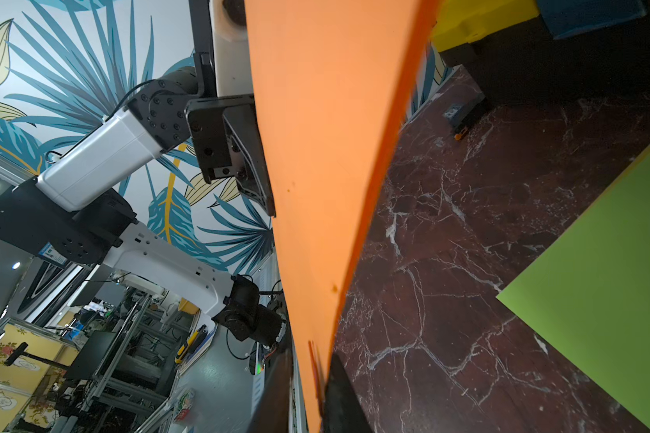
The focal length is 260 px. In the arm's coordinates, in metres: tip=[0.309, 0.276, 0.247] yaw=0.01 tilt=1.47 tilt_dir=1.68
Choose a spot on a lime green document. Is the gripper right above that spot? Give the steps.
Lime green document: pixel (598, 296)
Where the gripper would land: (314, 371)
Error right in the picture ≈ 0.116 m
Error up in the picture ≈ 0.099 m
Picture right, in the arm's axes = (cos(yaw), sin(yaw)) = (cos(0.01), sin(0.01)) = (1.000, 0.010)
Picture up, in the arm's axes = (-sin(yaw), cos(yaw)) = (-0.010, 1.000)
Move = error right · picture right + error up · picture up = 0.116 · (1.000, 0.010) + 0.099 · (-0.010, 1.000) = (0.115, 0.100) m
Goal = tip + move = (0.309, 0.276) + (0.115, 0.100) = (0.424, 0.376) m
Distance to move = √(0.115² + 0.100²) = 0.152 m
Lined up (within 0.02 m)? 0.152 ≥ 0.02, so no
